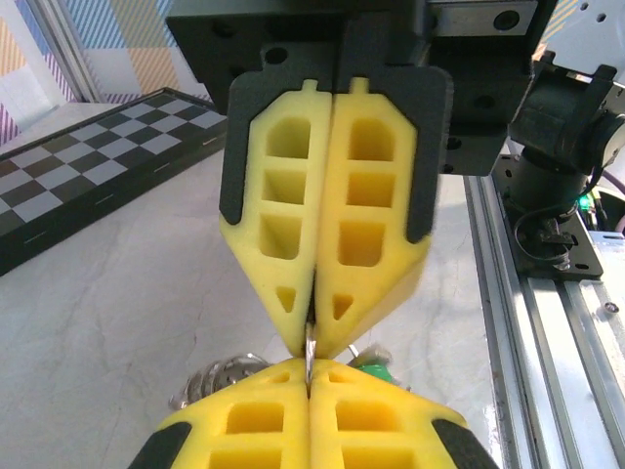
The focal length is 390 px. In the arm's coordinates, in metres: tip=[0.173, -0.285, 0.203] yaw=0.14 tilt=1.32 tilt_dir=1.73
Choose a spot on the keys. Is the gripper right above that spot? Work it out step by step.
Keys: pixel (211, 379)
Where the gripper would land: (310, 380)
Gap right in the picture ≈ -0.087 m
Gap up in the picture ≈ 0.101 m
Picture right, in the arm's axes = (cos(yaw), sin(yaw)) = (cos(0.14), sin(0.14)) = (0.990, 0.140)
Picture up, in the arm's axes = (-sin(yaw), cos(yaw)) = (-0.140, 0.990)
Move = gap right × picture right + gap up × picture up = -0.087 × (0.990, 0.140) + 0.101 × (-0.140, 0.990) = (-0.100, 0.088) m
New position = tip + move = (0.173, -0.285) + (-0.100, 0.088) = (0.073, -0.197) m
Length of the move = √((-0.100)² + 0.088²) = 0.133 m
Lined up (within 0.02 m)? 0.133 ≥ 0.02, so no
